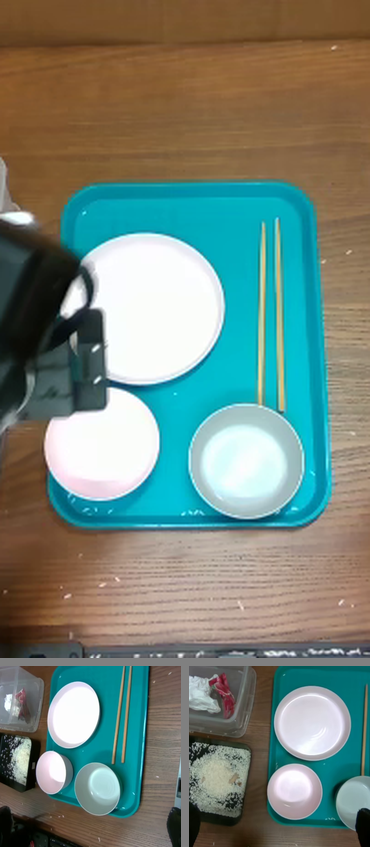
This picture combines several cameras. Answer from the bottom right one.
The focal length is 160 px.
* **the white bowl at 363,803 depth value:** 39.2 cm
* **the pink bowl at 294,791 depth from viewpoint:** 39.0 cm
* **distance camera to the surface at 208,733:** 40.9 cm
